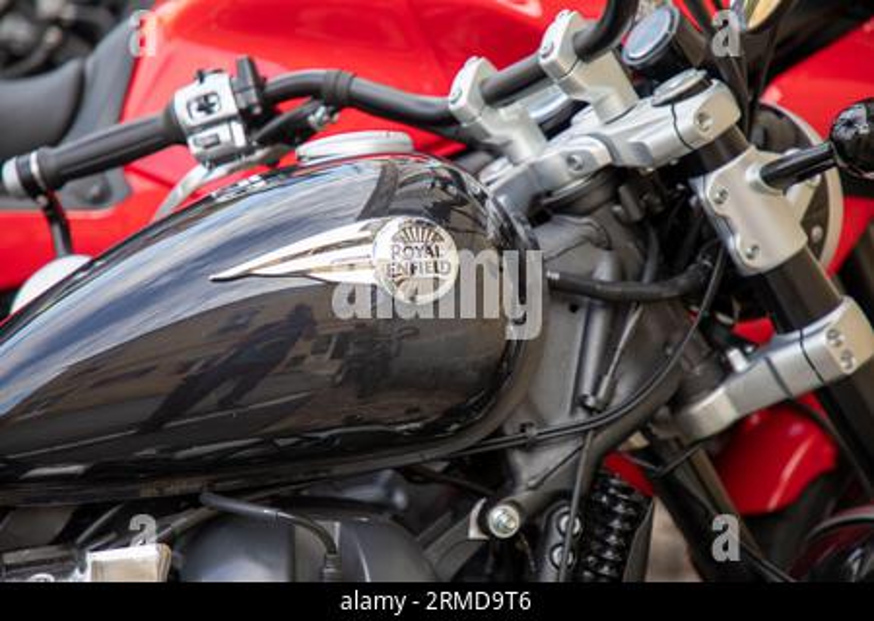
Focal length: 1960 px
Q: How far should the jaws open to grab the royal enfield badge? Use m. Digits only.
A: 0.08
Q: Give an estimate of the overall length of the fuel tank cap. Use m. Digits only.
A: 0.10
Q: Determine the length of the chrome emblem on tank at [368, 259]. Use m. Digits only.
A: 0.21
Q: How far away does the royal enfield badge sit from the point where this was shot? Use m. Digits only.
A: 1.65
